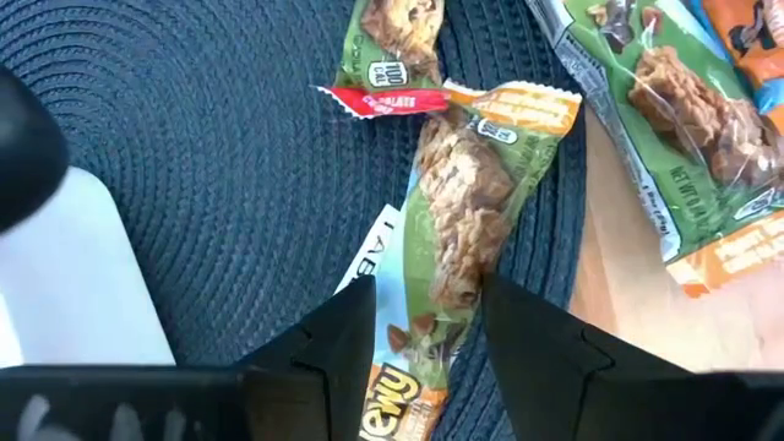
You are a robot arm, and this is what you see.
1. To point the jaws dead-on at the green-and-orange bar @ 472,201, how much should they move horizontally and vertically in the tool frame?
Right: 1.1 cm, up: 2.5 cm.
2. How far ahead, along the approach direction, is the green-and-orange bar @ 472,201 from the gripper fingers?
0.5 cm.
